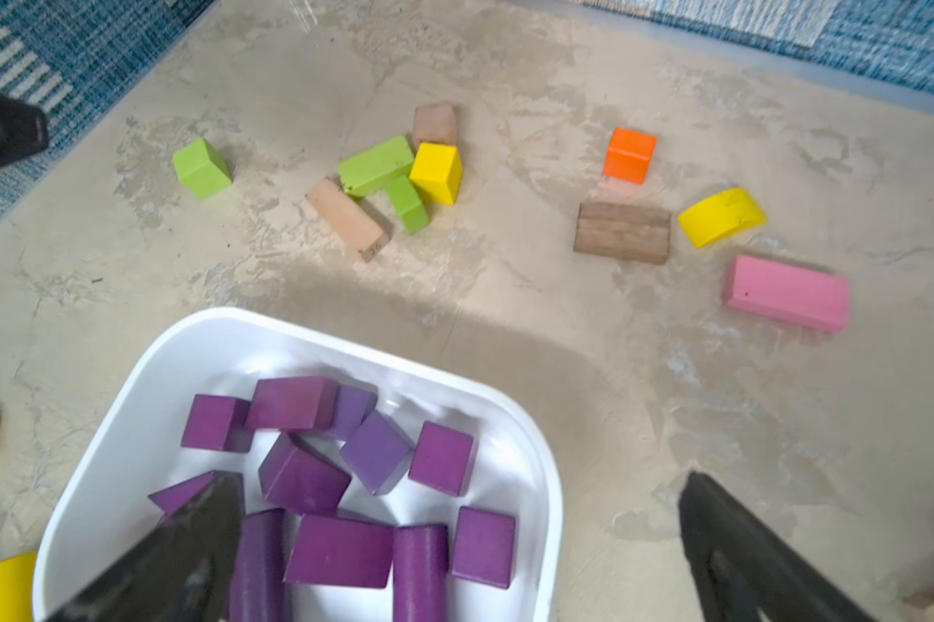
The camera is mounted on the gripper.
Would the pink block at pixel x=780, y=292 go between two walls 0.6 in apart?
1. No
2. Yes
1.
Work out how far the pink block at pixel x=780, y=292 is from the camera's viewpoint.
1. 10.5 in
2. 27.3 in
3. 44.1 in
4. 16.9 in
1.
